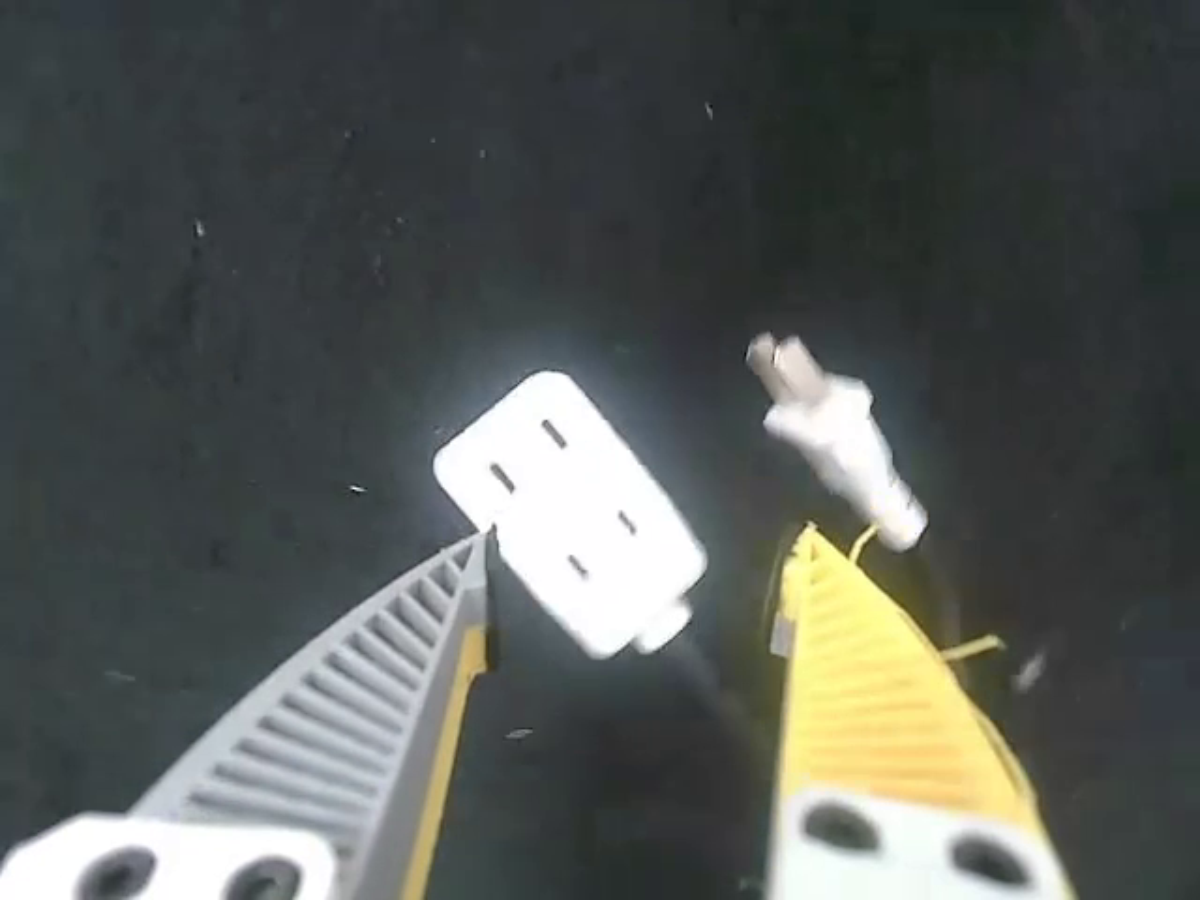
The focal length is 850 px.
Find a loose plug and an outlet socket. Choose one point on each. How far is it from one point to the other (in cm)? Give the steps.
Loose plug: pixel (839, 437), depth ≈ 18.1 cm
Outlet socket: pixel (567, 512), depth ≈ 17.9 cm
Gap in the image plane ≈ 6.0 cm
Depth gap = 18.1 - 17.9 = 0.2 cm
Straight-line distance = √(gap in the image plane² + depth gap²) = √(6.0² + 0.2²) = 6.0 cm
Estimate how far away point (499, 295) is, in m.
0.180
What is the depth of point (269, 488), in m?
0.170
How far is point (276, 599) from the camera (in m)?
0.170
